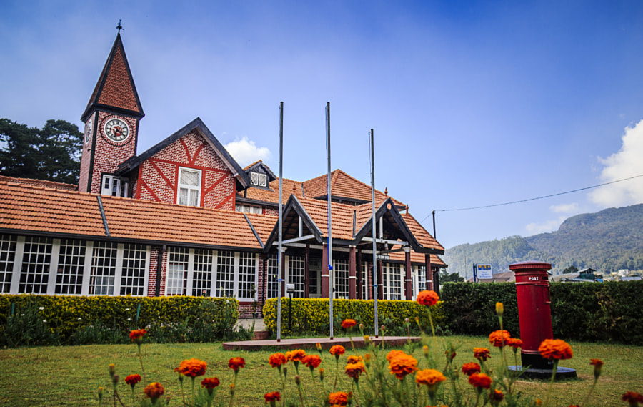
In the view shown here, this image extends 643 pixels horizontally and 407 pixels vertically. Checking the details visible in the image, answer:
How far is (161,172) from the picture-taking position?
23.0m

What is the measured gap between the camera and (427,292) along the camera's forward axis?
3387mm

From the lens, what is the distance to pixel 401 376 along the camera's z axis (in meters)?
2.58

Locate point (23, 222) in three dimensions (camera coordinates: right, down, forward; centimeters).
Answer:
(-976, 63, 1459)

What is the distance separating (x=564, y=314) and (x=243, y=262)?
12105 mm

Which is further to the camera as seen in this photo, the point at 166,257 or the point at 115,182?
the point at 115,182

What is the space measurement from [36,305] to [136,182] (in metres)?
12.1

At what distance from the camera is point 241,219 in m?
20.6

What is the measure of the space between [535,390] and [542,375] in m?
1.05

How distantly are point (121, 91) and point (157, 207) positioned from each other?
1284 centimetres

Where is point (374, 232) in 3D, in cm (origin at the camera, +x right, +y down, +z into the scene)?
(170, 94, 1423)

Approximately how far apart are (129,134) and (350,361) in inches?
1074

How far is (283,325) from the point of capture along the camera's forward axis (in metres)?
13.8

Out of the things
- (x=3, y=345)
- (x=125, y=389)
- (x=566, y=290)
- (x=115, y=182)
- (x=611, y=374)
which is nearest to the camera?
(x=125, y=389)

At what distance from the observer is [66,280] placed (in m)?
15.2

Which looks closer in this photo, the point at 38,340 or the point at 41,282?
the point at 38,340

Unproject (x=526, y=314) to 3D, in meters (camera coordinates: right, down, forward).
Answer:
(3.50, 1.89, 7.61)

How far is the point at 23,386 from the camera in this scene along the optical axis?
602cm

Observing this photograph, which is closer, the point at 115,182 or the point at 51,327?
the point at 51,327

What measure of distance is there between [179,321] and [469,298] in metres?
9.59

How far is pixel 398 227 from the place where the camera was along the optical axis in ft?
57.4

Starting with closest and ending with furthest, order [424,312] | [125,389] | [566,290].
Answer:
[125,389], [566,290], [424,312]

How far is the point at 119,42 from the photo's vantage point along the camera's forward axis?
29.3m
